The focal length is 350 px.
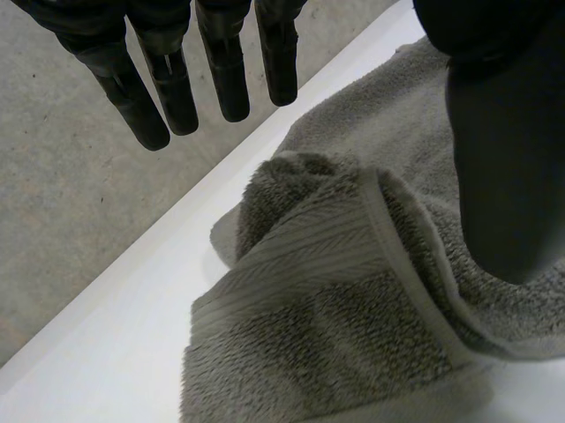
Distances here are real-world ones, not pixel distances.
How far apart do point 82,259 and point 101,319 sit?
0.232 metres

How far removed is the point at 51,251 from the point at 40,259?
0.022 meters

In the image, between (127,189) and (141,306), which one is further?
(127,189)

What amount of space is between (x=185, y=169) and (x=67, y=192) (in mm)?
217

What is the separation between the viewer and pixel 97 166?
25.02 inches

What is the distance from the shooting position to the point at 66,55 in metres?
0.588

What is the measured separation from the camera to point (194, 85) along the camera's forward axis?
2.291 feet

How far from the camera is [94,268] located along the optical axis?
657 mm

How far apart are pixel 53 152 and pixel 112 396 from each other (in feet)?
1.548

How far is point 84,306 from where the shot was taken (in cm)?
56.4

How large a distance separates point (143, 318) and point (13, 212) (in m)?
0.387

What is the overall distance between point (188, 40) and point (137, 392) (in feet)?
2.076

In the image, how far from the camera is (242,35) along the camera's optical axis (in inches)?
28.71

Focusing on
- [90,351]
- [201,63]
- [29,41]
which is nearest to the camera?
[90,351]

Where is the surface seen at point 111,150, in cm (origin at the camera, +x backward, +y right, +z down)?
(-64.3, -32.0, -12.0)

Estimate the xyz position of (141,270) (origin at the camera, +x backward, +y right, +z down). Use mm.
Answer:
(-509, -209, 84)

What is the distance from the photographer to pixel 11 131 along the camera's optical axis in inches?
22.34

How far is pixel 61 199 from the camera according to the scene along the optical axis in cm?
61.6

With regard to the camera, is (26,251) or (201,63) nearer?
(26,251)

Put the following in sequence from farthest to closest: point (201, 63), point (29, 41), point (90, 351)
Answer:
point (201, 63)
point (29, 41)
point (90, 351)

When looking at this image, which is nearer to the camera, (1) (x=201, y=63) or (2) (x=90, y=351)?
(2) (x=90, y=351)

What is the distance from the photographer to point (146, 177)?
0.680m

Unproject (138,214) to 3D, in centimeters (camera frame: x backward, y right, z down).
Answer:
(-68.2, -28.6, 0.0)
